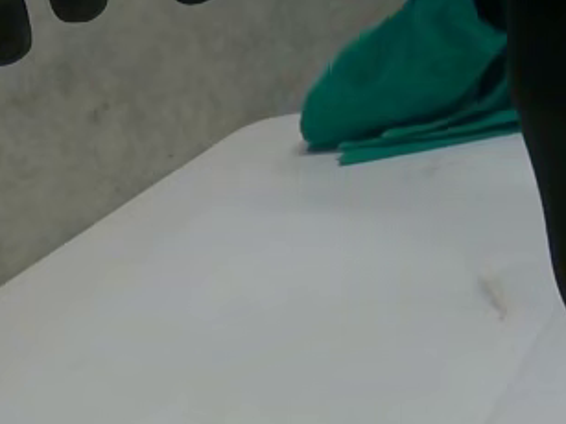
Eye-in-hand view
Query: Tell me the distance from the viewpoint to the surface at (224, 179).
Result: 0.785 meters.
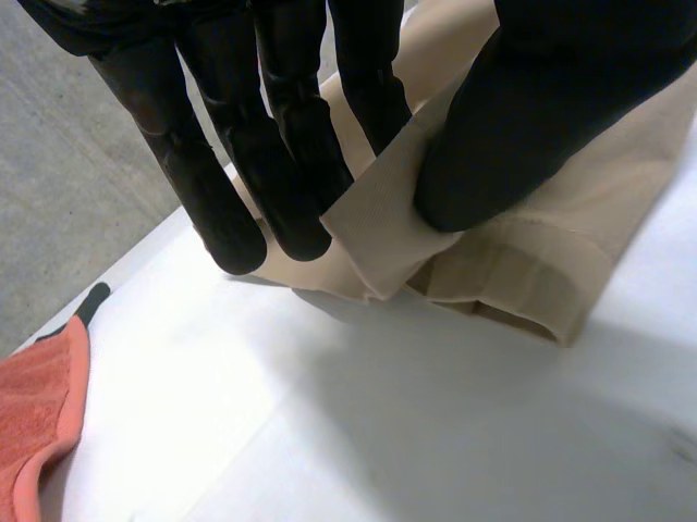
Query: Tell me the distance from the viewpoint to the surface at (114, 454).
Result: 0.214 meters.
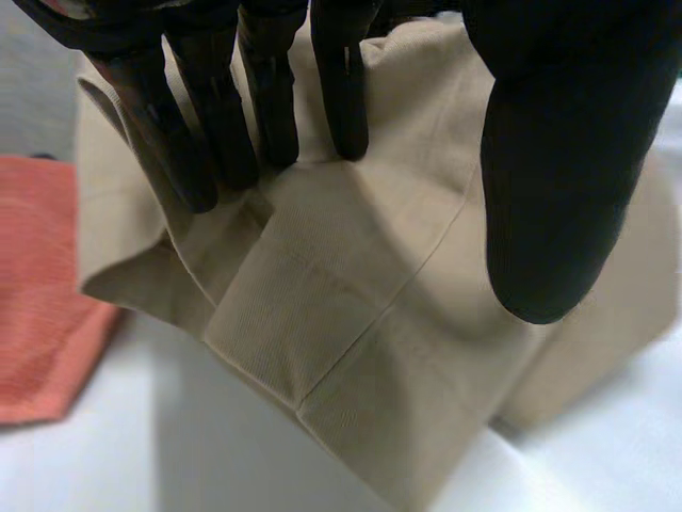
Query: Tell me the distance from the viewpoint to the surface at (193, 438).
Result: 0.162 meters.
